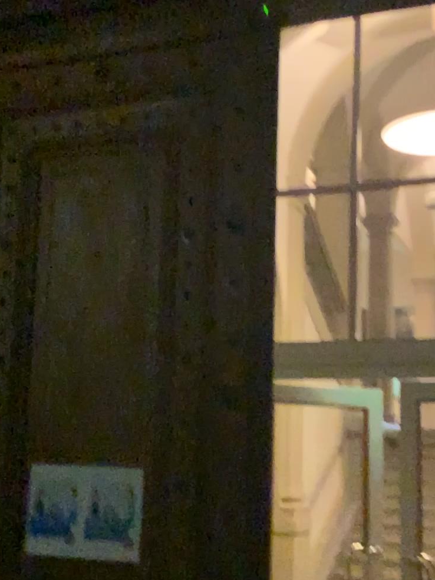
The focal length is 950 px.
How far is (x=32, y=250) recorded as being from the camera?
3.37 meters

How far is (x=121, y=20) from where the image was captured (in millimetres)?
3309

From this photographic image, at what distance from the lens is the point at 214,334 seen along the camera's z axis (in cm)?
303

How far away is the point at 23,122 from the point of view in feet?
11.3

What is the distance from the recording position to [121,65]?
332cm

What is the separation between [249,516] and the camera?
2.88 meters

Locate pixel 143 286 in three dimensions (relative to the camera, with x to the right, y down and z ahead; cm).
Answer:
(-25, -1, 318)

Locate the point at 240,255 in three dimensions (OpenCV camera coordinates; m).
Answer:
(0.07, -0.11, 3.05)

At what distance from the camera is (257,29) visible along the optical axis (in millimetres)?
3127

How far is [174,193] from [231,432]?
83 centimetres

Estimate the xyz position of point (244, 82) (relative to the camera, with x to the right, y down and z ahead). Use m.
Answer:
(0.09, -0.68, 3.14)

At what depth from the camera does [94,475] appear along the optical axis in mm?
3117

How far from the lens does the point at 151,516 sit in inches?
118
